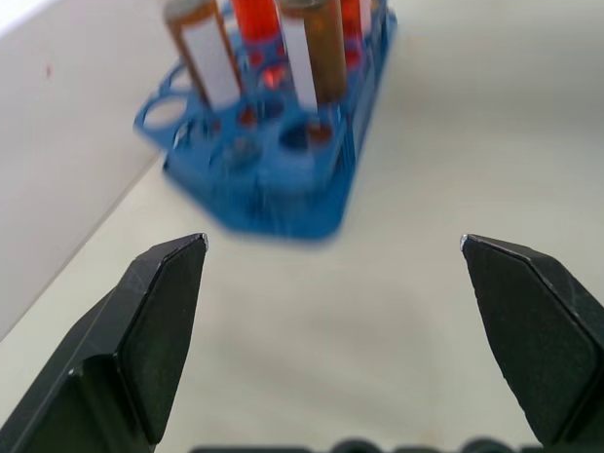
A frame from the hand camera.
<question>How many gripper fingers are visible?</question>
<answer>There are two gripper fingers visible.</answer>
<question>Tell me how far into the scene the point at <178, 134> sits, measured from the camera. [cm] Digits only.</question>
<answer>22.0</answer>
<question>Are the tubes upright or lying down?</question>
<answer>Upright in the holder</answer>
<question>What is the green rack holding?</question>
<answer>The rack is blue, not green, and it holds brown and red tubes or vials.</answer>
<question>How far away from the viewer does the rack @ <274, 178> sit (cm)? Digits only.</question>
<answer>18.5</answer>
